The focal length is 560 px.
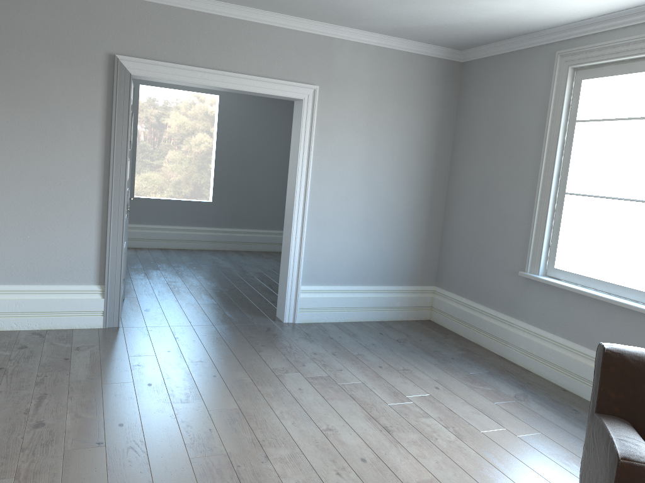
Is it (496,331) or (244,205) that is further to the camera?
(244,205)

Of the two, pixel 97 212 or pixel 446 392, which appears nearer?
pixel 446 392

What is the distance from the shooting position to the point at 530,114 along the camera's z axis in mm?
4703

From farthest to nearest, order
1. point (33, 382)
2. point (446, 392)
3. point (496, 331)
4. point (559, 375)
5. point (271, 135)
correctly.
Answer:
point (271, 135)
point (496, 331)
point (559, 375)
point (446, 392)
point (33, 382)

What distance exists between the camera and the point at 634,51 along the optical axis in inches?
150

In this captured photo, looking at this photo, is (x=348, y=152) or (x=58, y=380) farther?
(x=348, y=152)

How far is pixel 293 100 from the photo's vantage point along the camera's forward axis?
16.9 feet

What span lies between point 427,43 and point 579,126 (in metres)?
1.67

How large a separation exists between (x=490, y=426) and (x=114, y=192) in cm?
329

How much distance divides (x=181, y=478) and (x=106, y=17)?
11.3 feet

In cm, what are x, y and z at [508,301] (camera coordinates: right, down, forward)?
(162, 56, 487)

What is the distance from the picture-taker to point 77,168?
4.39 meters

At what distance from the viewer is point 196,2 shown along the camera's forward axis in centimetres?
450

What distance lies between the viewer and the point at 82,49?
4277 millimetres

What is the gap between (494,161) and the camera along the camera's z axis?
16.7 feet

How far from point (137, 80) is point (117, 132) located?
417 centimetres

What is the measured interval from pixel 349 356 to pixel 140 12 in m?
3.19

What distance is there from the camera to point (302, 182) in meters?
5.11

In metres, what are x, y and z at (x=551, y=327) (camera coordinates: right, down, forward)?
(1.81, 0.71, 4.41)

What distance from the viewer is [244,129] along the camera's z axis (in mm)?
8903

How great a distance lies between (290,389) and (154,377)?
91cm

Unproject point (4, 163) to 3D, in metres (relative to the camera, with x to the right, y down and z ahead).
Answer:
(-2.39, -0.56, 4.19)

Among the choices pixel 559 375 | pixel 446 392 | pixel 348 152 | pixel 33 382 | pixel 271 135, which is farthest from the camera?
pixel 271 135
